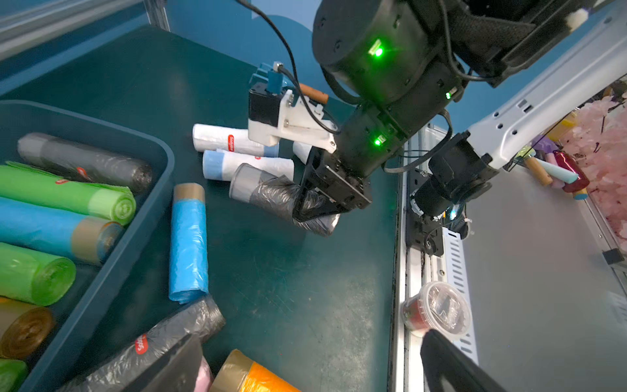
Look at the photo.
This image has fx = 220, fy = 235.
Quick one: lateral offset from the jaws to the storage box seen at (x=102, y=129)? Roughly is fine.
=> 272 millimeters to the left
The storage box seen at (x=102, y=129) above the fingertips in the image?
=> yes
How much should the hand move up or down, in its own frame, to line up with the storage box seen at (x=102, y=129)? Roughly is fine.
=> 49 millimeters up
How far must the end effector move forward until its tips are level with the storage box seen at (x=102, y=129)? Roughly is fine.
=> 241 millimeters
